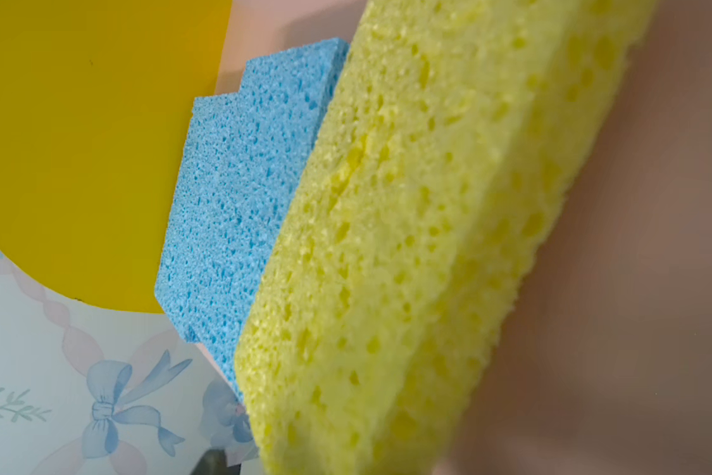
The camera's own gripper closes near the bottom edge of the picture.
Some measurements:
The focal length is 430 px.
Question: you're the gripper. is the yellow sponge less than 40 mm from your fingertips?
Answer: no

